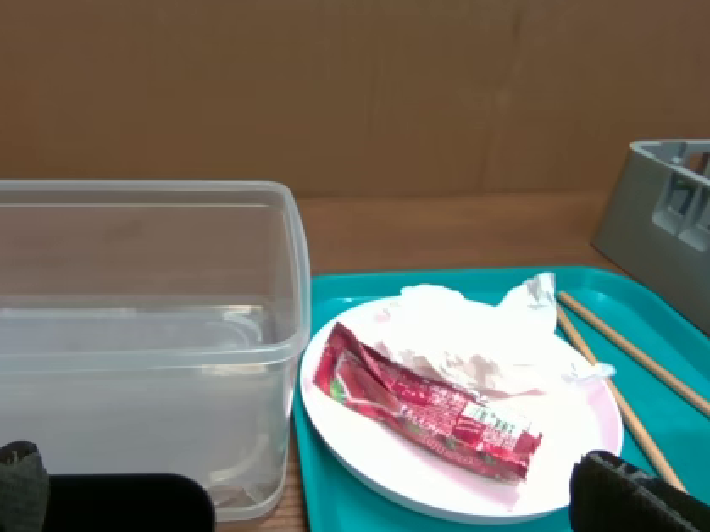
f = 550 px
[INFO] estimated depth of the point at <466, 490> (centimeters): 29.0
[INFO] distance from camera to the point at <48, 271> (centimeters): 37.5
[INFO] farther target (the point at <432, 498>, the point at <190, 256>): point at <190, 256>
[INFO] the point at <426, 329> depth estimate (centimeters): 38.3
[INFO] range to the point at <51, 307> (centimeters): 38.7
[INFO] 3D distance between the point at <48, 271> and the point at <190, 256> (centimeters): 10.2
